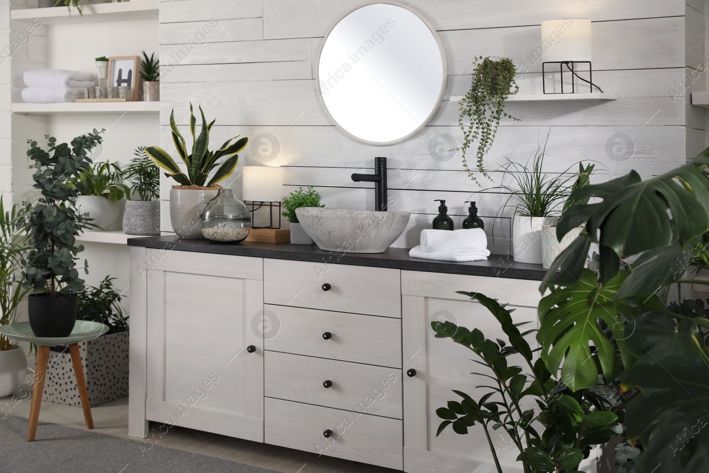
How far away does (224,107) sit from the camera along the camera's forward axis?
2861mm

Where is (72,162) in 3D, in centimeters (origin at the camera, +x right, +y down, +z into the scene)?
(-115, -30, 257)

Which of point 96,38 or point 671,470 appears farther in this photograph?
point 96,38

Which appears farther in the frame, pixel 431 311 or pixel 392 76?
pixel 392 76

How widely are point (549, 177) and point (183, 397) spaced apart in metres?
1.67

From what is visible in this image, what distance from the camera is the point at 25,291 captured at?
3.29 m

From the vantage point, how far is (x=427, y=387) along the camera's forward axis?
6.98 ft

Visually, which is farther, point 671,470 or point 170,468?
point 170,468

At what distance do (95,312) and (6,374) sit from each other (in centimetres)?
52

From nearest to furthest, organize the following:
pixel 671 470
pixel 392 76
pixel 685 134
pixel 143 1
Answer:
1. pixel 671 470
2. pixel 685 134
3. pixel 392 76
4. pixel 143 1

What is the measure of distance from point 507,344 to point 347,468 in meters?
0.79

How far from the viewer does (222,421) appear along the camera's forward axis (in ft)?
8.20

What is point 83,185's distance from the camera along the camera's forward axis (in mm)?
3270

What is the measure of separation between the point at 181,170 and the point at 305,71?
0.76 metres

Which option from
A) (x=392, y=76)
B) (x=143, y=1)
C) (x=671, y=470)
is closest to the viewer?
(x=671, y=470)

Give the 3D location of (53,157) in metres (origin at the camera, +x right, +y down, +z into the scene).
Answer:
(-1.24, -0.33, 2.61)

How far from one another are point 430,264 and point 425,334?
238 millimetres

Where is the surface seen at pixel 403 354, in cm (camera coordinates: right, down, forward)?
(17, 40, 215)

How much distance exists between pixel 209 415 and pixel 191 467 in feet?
0.72

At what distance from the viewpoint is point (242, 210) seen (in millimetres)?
2588

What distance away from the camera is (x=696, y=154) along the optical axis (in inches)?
86.7

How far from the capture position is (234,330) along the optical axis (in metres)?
2.44

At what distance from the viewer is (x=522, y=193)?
2.33m
